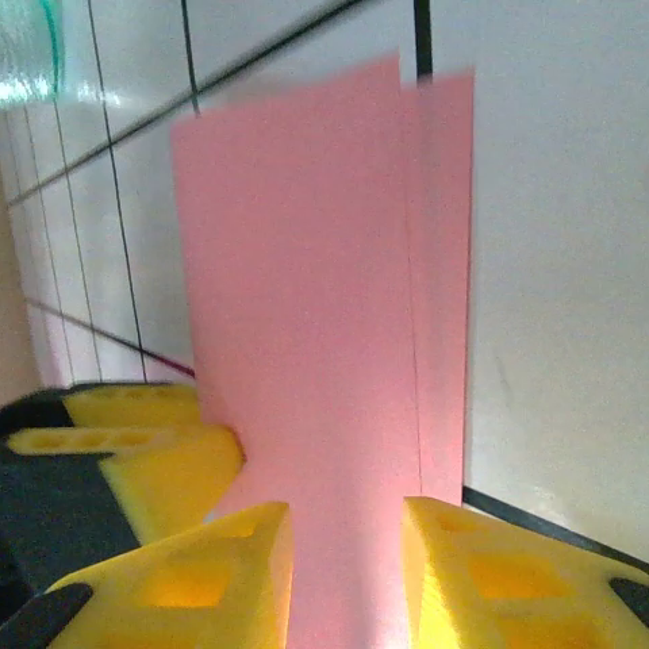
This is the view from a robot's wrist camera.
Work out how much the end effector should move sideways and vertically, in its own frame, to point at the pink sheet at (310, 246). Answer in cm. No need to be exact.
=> Left by 1 centimetre / up by 3 centimetres.
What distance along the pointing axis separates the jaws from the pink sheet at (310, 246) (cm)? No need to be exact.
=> About 6 centimetres.
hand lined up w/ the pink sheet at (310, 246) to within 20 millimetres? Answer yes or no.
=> No.
